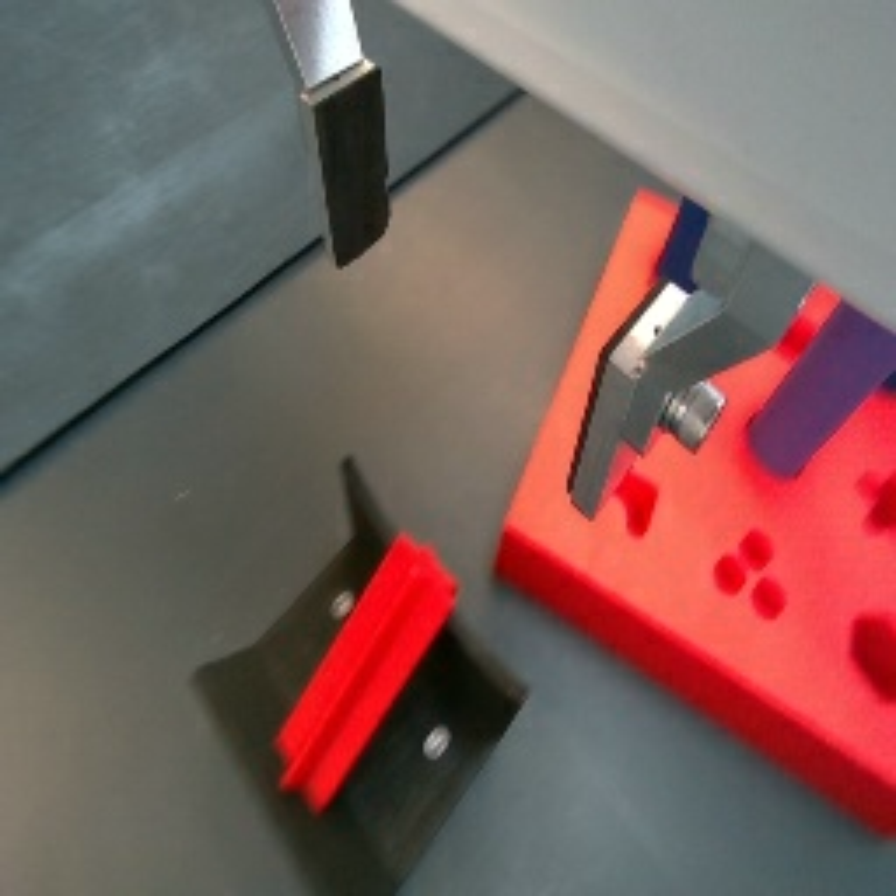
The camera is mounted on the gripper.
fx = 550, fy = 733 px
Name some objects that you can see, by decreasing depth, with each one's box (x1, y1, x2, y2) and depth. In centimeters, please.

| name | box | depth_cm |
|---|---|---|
| red plastic block | [497, 192, 896, 833] | 28.5 |
| purple cylinder peg | [749, 304, 896, 480] | 24.3 |
| red plastic block | [276, 536, 455, 812] | 23.4 |

